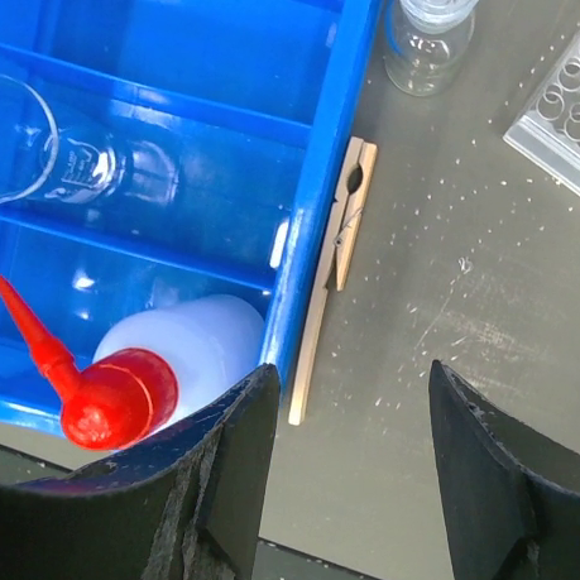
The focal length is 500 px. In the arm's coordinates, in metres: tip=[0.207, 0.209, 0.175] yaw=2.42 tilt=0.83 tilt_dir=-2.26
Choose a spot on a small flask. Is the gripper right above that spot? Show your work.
Small flask: pixel (430, 32)
Going straight down, the gripper lands at: (365, 327)
Error right in the picture ≈ 0.030 m
Error up in the picture ≈ 0.142 m
Picture right, in the arm's axes = (cos(yaw), sin(yaw)) = (cos(2.42), sin(2.42)) = (-0.751, 0.661)
Picture up, in the arm's axes = (-sin(yaw), cos(yaw)) = (-0.661, -0.751)
Move = error right * picture right + error up * picture up = 0.030 * (-0.751, 0.661) + 0.142 * (-0.661, -0.751) = (-0.116, -0.087) m
New position = tip + move = (0.207, 0.209) + (-0.116, -0.087) = (0.091, 0.122) m
Length of the move = sqrt((-0.116)^2 + (-0.087)^2) = 0.145 m
Lined up (within 0.02 m)? 0.145 >= 0.02, so no
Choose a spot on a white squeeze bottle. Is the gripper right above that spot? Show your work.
White squeeze bottle: pixel (166, 360)
Going straight down, the gripper lands at: (365, 327)
Error right in the picture ≈ -0.077 m
Error up in the picture ≈ -0.004 m
Picture right, in the arm's axes = (cos(yaw), sin(yaw)) = (cos(2.42), sin(2.42)) = (-0.751, 0.661)
Picture up, in the arm's axes = (-sin(yaw), cos(yaw)) = (-0.661, -0.751)
Move = error right * picture right + error up * picture up = -0.077 * (-0.751, 0.661) + (-0.004) * (-0.661, -0.751) = (0.060, -0.048) m
New position = tip + move = (0.207, 0.209) + (0.060, -0.048) = (0.267, 0.161) m
Length of the move = sqrt(0.060^2 + (-0.048)^2) = 0.077 m
Lined up (within 0.02 m)? 0.077 >= 0.02, so no
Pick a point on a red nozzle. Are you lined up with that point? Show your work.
Red nozzle: pixel (123, 397)
Going straight down, the gripper lands at: (365, 327)
Error right in the picture ≈ -0.080 m
Error up in the picture ≈ -0.012 m
Picture right, in the arm's axes = (cos(yaw), sin(yaw)) = (cos(2.42), sin(2.42)) = (-0.751, 0.661)
Picture up, in the arm's axes = (-sin(yaw), cos(yaw)) = (-0.661, -0.751)
Move = error right * picture right + error up * picture up = -0.080 * (-0.751, 0.661) + (-0.012) * (-0.661, -0.751) = (0.068, -0.044) m
New position = tip + move = (0.207, 0.209) + (0.068, -0.044) = (0.275, 0.165) m
Length of the move = sqrt(0.068^2 + (-0.044)^2) = 0.081 m
Lined up (within 0.02 m)? 0.081 >= 0.02, so no
